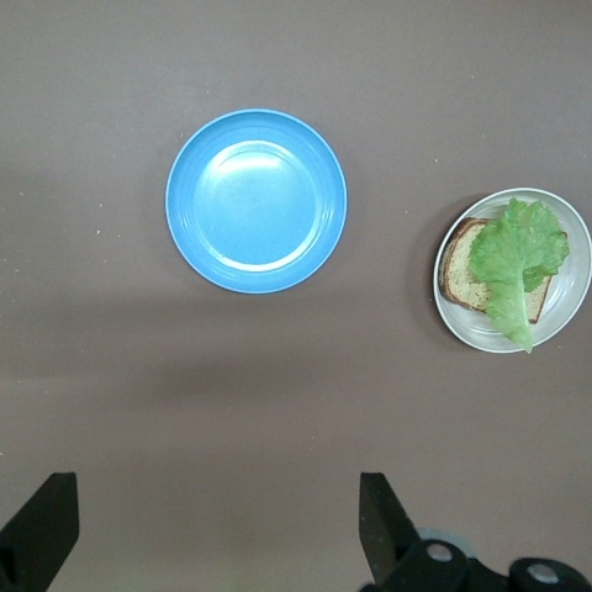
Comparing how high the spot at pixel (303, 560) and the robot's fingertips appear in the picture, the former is lower.
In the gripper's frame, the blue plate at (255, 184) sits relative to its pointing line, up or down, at 6.3 inches up.
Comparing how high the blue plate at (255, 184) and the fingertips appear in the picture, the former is higher.
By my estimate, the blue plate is 21.1 inches from the camera.
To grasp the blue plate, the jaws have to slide right.
